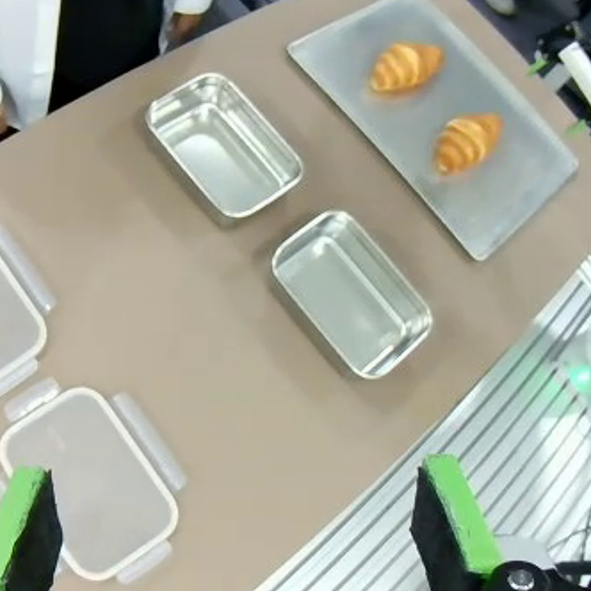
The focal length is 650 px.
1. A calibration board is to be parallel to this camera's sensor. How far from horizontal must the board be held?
25°
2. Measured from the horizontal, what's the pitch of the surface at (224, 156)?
1°
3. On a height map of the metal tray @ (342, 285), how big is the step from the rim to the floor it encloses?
5.1 cm
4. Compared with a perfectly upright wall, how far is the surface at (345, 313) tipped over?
89°
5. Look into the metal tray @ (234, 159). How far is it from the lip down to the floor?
4.9 cm
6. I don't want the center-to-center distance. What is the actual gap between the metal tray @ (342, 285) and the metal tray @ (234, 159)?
5.3 cm
